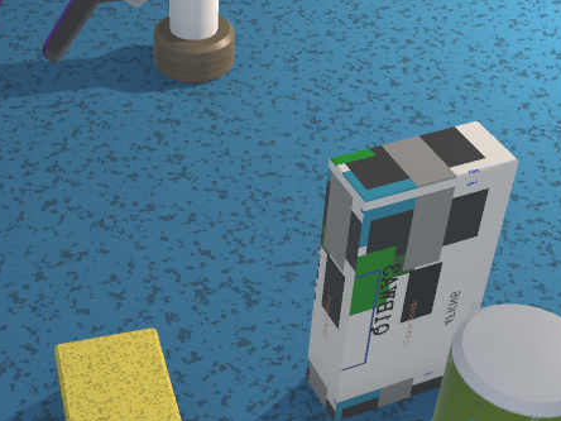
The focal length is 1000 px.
(1) Which is nearest the camera out of the sponge @ (x=123, y=420) and the can @ (x=509, y=402)?
Solution: the can
(2) Along the viewing direction, how far away is the box @ (x=403, y=263)?
Solution: about 50.5 cm
(3) Need depth of pixel (x=427, y=216) from the camera.
Solution: about 49.0 cm
(4) Depth order question: does pixel (x=397, y=135) come after pixel (x=468, y=171) going away from the camera? Answer yes or no.
Solution: yes
